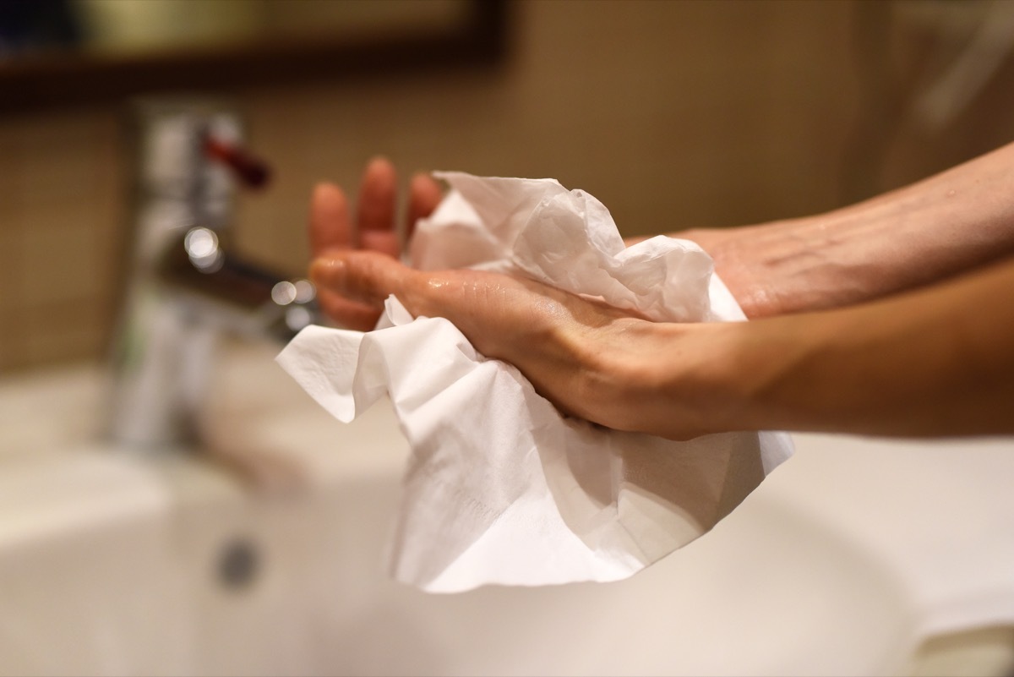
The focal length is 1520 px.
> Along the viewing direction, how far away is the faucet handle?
755 mm
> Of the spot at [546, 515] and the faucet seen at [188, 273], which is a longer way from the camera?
the faucet seen at [188, 273]
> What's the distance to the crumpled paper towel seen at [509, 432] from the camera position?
585 mm
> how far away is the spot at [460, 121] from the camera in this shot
1020 mm
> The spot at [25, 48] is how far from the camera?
847 mm
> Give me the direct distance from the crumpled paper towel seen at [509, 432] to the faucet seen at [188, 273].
264 mm
